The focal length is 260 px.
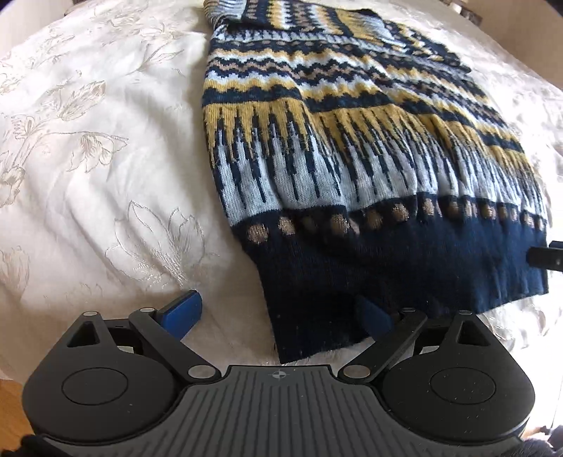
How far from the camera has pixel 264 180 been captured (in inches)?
6.00

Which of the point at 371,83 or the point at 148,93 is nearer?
the point at 148,93

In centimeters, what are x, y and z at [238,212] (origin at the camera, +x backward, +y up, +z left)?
(-14.4, 1.2, 2.2)

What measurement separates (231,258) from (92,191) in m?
0.09

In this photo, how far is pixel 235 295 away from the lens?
0.14m

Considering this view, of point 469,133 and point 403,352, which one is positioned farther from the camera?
point 469,133

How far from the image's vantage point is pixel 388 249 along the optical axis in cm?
15.3

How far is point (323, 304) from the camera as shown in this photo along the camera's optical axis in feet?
0.46

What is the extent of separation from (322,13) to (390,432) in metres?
0.46

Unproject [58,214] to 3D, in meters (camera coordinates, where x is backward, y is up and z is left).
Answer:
(-0.114, 0.011, 0.131)

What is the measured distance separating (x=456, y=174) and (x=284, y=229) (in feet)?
0.51

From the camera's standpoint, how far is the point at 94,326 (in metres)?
0.07

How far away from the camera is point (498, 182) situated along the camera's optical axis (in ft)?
0.61

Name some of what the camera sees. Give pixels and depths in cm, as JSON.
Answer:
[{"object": "cream floral-embroidered bedspread", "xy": [88, 158], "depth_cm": 13.4}, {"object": "dark ribbed hem", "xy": [405, 267], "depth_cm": 14.9}]

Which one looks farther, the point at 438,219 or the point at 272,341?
the point at 438,219

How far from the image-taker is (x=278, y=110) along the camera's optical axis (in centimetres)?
17.4

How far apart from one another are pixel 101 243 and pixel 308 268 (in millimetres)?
115

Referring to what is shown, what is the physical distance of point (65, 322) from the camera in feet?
0.34
